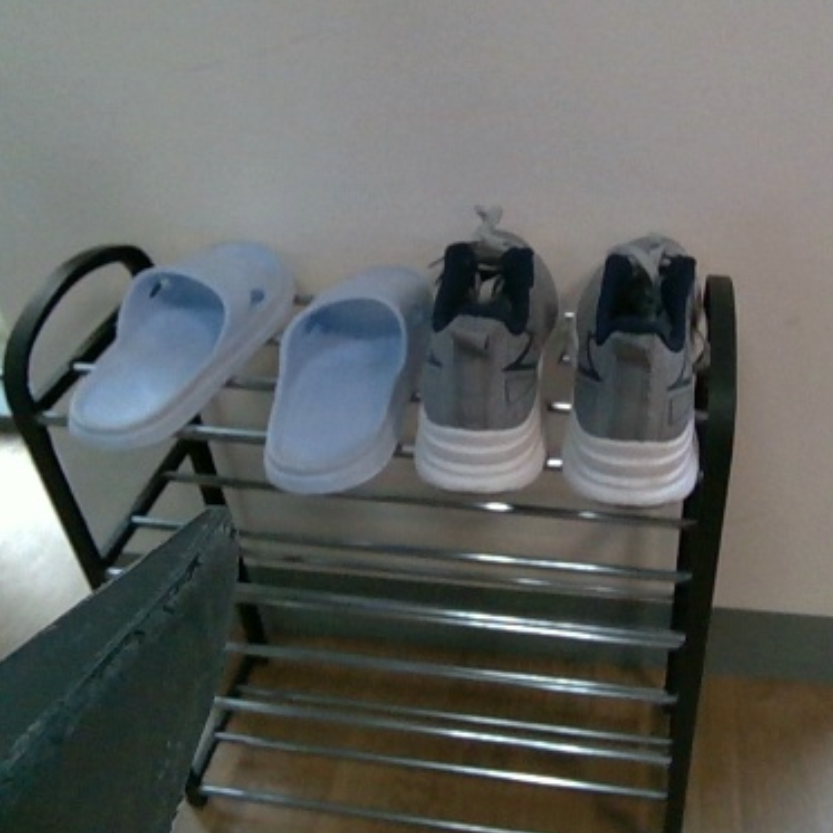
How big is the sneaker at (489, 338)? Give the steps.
True size ≈ 18.4 cm
Opposite edges: (476, 490), (500, 230)
Size in the image = √((500 - 476)² + (490 - 230)²) = 261 px
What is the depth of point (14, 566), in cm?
139.9
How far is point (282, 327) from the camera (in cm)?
68.4
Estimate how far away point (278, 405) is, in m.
0.571
